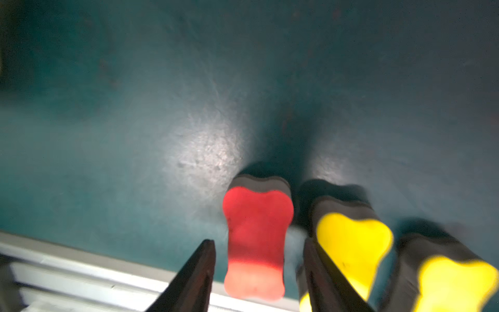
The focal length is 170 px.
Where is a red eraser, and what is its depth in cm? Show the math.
Pixel: (256, 237)
Endpoints: (252, 297), (260, 178)
Span in the image = sqrt((260 - 252)**2 + (297 - 178)**2) = 119 px
Actual span ~ 6.8 cm
Depth = focal length * actual span / span in the image = 170 * 6.8 / 119 = 9.7 cm
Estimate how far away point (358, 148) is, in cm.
9.8
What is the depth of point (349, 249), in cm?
9.4
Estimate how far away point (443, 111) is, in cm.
8.8
